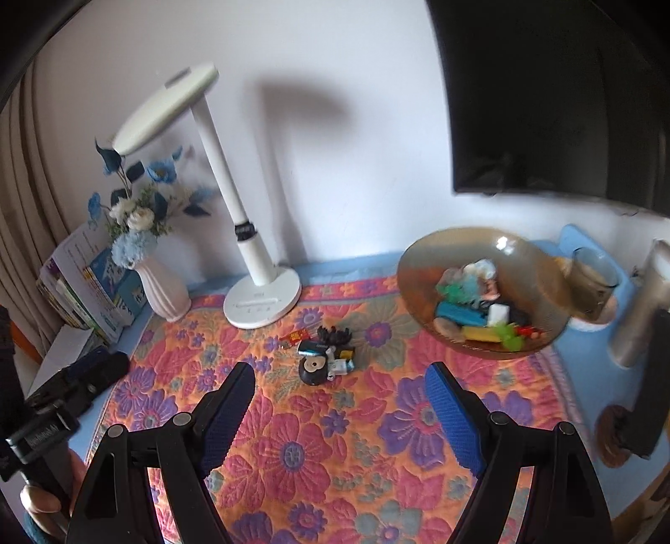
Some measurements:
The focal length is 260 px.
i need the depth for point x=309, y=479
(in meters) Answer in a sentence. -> In camera coordinates, point x=309, y=479 has a depth of 0.226 m.
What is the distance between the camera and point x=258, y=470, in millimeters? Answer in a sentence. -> The distance from the camera to point x=258, y=470 is 239 mm.
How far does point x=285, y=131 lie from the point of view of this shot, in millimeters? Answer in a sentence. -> From the lens, point x=285, y=131 is about 378 mm away.
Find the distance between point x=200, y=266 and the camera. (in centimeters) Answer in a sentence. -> The camera sees point x=200, y=266 at a depth of 57.4 cm.
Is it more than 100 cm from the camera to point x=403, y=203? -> no
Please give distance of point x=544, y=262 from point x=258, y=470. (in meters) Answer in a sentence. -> Point x=544, y=262 and point x=258, y=470 sit about 0.503 m from each other.
